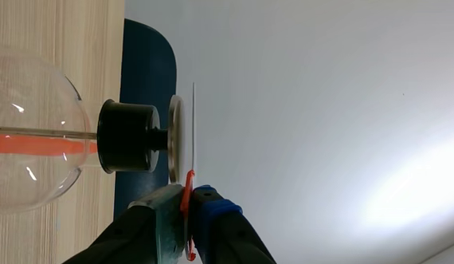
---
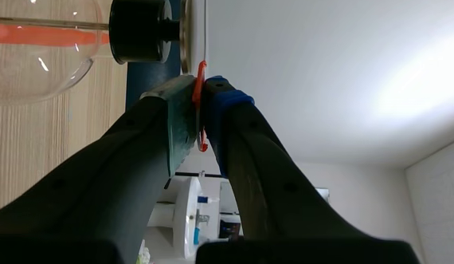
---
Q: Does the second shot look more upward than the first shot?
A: no
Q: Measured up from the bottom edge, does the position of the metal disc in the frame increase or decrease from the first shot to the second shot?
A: increase
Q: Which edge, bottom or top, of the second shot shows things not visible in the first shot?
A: bottom
